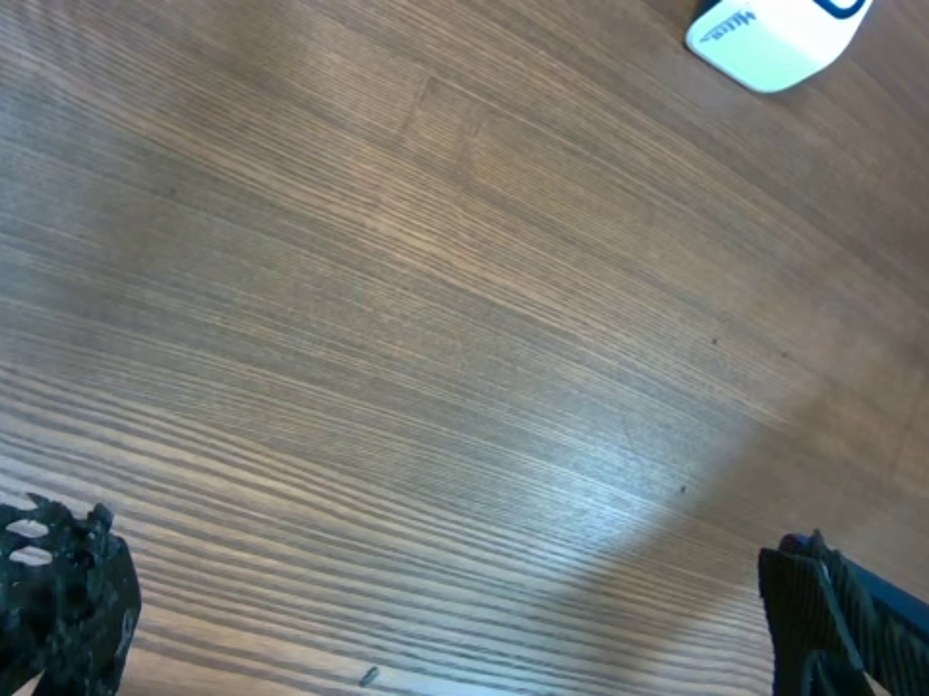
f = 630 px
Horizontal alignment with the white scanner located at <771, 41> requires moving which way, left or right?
right
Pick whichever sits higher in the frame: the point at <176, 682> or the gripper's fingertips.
the gripper's fingertips
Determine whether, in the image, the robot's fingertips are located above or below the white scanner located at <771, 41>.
below
